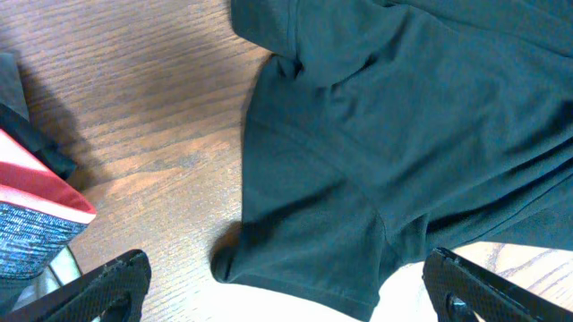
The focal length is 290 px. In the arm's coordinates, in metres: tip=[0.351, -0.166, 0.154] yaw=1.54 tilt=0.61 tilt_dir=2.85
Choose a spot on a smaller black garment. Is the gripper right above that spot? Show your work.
Smaller black garment: at (29, 137)
Spot straight below the gripper: (252, 223)
Error right in the picture ≈ -0.148 m
Error up in the picture ≈ 0.058 m
Picture right, in the arm's axes = (cos(yaw), sin(yaw)) = (cos(1.54), sin(1.54)) = (0.031, 1.000)
Picture up, in the arm's axes = (-sin(yaw), cos(yaw)) = (-1.000, 0.031)
Move = error right · picture right + error up · picture up = -0.148 · (0.031, 1.000) + 0.058 · (-1.000, 0.031) = (-0.063, -0.146) m
New position = tip + move = (0.351, -0.166) + (-0.063, -0.146) = (0.288, -0.312) m
Length of the move = √((-0.063)² + (-0.146)²) = 0.159 m
Lined up (within 0.02 m)? 0.159 ≥ 0.02, so no
